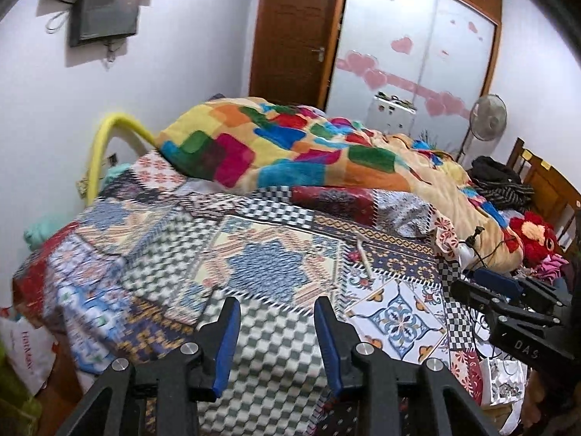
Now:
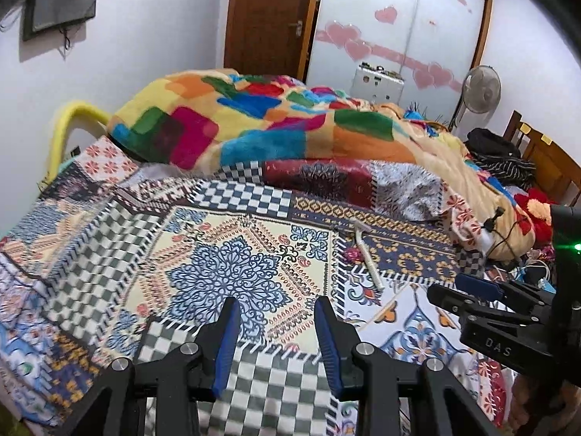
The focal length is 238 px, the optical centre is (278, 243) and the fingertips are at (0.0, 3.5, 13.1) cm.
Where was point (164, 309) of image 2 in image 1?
[225, 282]
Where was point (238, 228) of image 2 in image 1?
[275, 233]
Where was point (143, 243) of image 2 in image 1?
[205, 239]
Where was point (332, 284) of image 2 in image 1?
[338, 273]
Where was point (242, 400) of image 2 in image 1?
[278, 339]
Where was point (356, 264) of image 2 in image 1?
[356, 262]
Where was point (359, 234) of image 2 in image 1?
[360, 243]
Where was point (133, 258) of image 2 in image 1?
[197, 248]
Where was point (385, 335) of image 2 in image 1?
[373, 309]
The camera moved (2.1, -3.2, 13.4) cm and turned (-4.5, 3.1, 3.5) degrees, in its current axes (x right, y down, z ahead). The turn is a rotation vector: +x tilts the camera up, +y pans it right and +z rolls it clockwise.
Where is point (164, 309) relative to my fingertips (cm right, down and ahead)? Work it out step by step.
In image 1: (225, 282)
Lens distortion: too large to triangulate
Depth by eye ≈ 22.5 cm
Right of the camera ≈ -12.0 cm
Down from the camera ≈ 7.0 cm
Offset = (right, down, depth) − fingertips = (-12.0, 7.0, 22.5) − (0.0, 3.5, 13.1) = (-12.0, 3.5, 9.4) cm
Between the fingers? no
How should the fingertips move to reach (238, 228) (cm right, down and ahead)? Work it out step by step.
In image 1: (275, 233)
Lens distortion: small
Without the rotation = (275, 233) rotated by (4.5, -3.1, -3.5) degrees = (261, 215)
Parallax in x = 261 − 238 = 23 px
Pixels from centre = 261 − 278 = -17 px
Depth = (focal length × move right − pixels from centre × move ahead) ÷ parallax = (238 × 2.1 − (-17) × 13.4) ÷ 23 = (499.8 − (-227.8)) ÷ 23 = 727.6 ÷ 23 = 31.6 cm
Right of the camera = (x − centre x) × depth ÷ focal length = (238 − 278) × 31.6 ÷ 238 = -5.3 cm
Down from the camera = (y − centre y) × depth ÷ focal length = (228 − 243) × 31.6 ÷ 238 = -2.0 cm
Offset = (right, down, depth) − fingertips = (-5.3, -2.0, 31.6) − (0.0, 3.5, 13.1) = (-5.3, -5.5, 18.5) cm
Between the fingers? no
